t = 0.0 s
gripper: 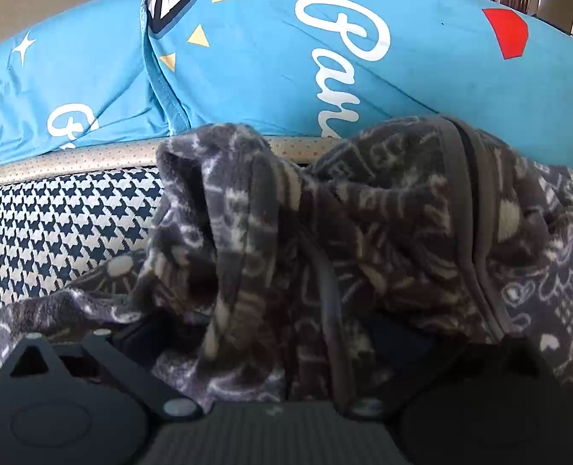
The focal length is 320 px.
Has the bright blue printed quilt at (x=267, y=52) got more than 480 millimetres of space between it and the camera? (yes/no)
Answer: no
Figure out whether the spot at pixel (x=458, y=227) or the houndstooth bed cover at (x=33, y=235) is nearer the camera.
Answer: spot at pixel (x=458, y=227)
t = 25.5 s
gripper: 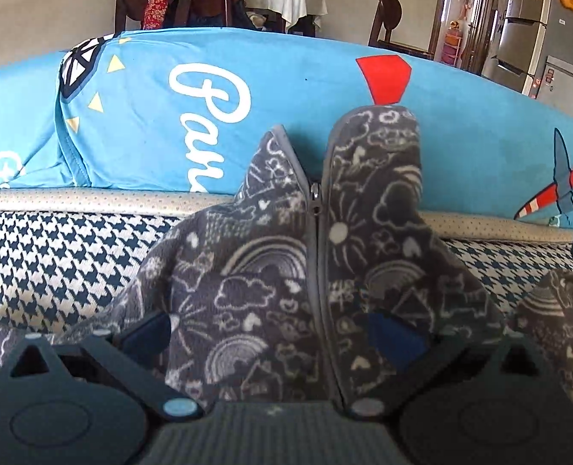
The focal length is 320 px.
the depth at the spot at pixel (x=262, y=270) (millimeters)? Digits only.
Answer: 207
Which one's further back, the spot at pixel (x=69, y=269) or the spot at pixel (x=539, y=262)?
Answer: spot at pixel (x=539, y=262)
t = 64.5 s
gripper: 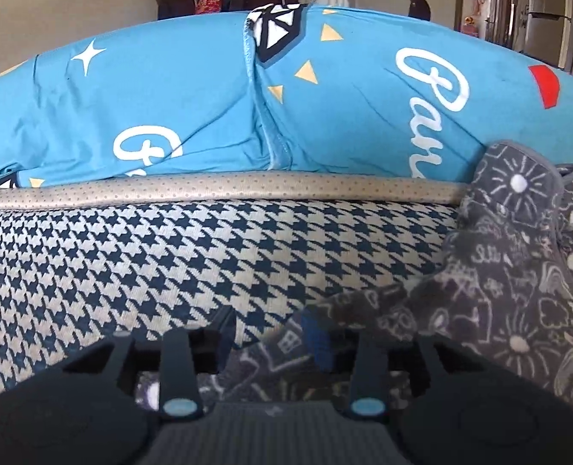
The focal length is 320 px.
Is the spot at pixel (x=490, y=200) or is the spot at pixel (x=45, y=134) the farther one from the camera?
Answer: spot at pixel (x=45, y=134)
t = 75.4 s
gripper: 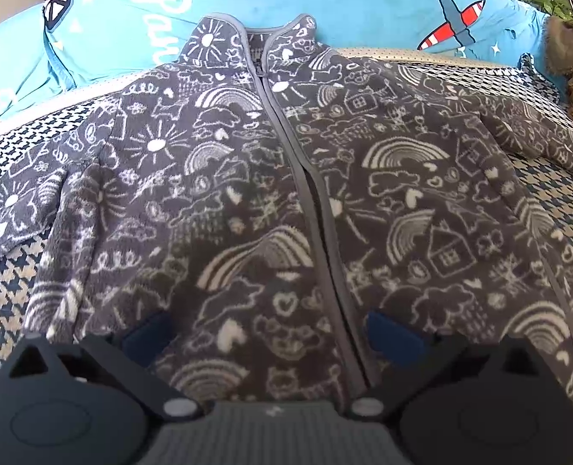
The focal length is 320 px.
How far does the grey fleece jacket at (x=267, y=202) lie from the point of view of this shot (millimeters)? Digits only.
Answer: 209
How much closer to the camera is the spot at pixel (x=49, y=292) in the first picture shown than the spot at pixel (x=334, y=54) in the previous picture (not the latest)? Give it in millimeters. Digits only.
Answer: 69
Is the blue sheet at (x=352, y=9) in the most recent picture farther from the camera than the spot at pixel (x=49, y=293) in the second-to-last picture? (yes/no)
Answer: yes
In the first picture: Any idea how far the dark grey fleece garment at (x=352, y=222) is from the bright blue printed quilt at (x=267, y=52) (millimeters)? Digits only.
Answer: 202
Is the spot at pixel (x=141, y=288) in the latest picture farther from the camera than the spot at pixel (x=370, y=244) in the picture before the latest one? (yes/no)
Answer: no
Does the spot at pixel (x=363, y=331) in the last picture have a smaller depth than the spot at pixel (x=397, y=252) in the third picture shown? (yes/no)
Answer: yes
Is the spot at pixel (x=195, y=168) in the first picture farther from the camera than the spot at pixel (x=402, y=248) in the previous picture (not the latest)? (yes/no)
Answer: no
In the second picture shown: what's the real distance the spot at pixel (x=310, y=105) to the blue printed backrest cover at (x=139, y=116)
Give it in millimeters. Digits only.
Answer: 170
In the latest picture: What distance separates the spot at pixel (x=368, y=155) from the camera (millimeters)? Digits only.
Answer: 236
